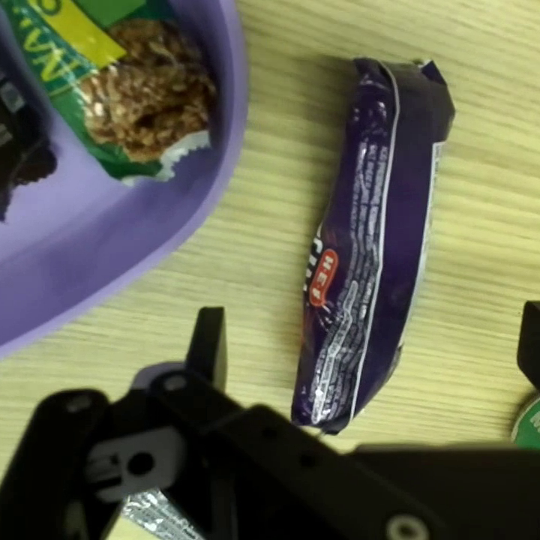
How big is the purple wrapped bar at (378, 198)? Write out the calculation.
Physical span: about 12.6 cm
Opposite edges: (332, 434), (406, 63)
Span in pixels = sqrt((406 - 332)^2 + (434 - 63)^2) = 378 px
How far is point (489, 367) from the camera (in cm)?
23.4
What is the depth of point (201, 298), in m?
0.204
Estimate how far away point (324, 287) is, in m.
0.185
